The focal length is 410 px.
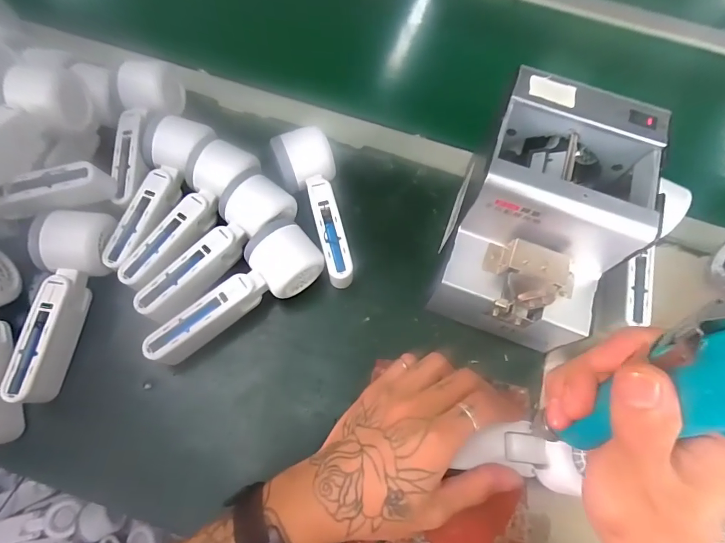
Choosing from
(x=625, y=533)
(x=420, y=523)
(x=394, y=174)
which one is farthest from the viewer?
(x=394, y=174)

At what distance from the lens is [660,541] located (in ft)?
0.617

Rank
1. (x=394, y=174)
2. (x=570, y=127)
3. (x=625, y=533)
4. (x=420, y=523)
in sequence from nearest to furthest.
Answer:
(x=625, y=533) → (x=420, y=523) → (x=570, y=127) → (x=394, y=174)

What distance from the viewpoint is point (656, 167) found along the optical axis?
298 mm

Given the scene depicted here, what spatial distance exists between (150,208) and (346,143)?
21.0 cm

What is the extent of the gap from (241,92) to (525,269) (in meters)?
0.377

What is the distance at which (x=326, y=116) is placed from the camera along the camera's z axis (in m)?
0.466

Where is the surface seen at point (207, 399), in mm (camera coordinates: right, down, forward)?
(-135, 112, 354)

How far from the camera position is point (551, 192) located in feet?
0.932

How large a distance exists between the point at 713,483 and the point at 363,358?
0.839ft

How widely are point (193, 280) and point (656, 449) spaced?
0.338m

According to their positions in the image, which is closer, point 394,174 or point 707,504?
point 707,504

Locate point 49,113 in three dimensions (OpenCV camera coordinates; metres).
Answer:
(-0.273, -0.138, 0.354)

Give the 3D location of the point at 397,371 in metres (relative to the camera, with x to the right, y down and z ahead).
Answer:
(0.027, 0.076, 0.309)

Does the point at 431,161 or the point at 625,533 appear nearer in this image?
the point at 625,533

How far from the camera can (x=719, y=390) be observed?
0.148 m

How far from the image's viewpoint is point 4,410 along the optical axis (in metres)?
0.315

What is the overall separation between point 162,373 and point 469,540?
0.923 ft

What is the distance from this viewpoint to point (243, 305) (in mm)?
358

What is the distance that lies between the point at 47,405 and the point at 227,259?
0.192 m

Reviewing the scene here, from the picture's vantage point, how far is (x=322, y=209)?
38.3 centimetres

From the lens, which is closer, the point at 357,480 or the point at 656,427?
the point at 656,427

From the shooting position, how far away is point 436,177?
0.450 metres
